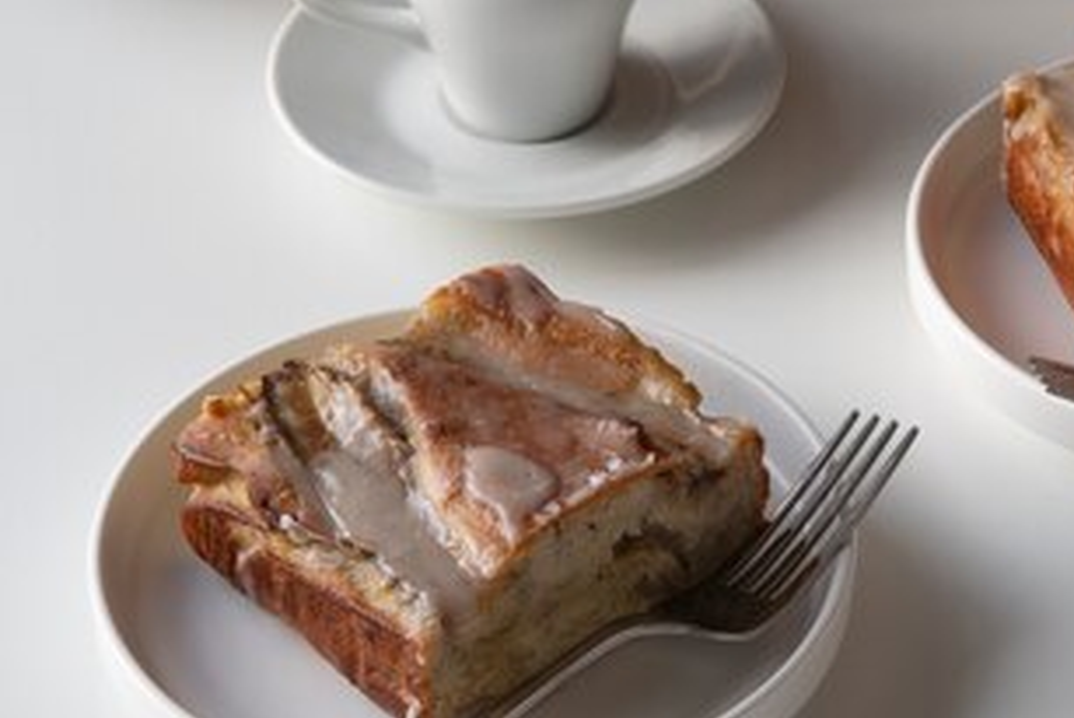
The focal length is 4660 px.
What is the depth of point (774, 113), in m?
1.057
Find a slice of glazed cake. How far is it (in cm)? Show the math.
Pixel: (470, 492)
Edge pixels: (183, 527), (757, 457)
Size in the image = √((757 − 183)² + (527 − 457)²) = 578 px
Actual size ≈ 10.8 cm
Distance = focal length × actual size ÷ size in the image = 4660 × 10.8 ÷ 578 = 87.1 cm
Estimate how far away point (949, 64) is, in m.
1.072
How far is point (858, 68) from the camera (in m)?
1.073
